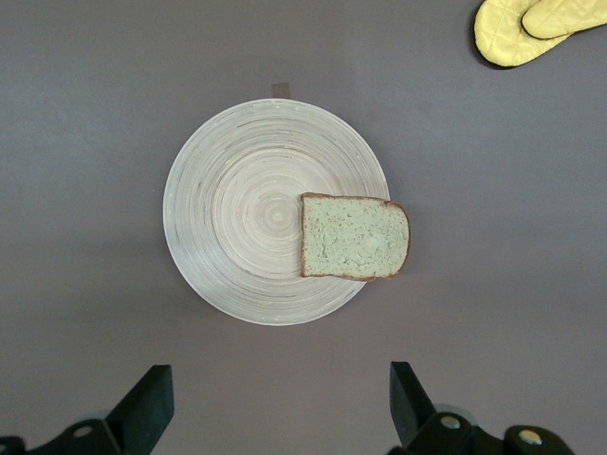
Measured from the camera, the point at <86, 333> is 546 millimeters away.
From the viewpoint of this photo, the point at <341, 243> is 489 millimeters away.
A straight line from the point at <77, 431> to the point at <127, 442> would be 17 millimeters long.
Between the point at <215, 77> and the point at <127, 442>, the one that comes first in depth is the point at <127, 442>.
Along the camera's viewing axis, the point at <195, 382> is 566 millimeters out.
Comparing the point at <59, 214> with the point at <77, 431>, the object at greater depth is the point at <59, 214>.
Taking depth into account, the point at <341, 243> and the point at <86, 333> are 404 millimeters apart.
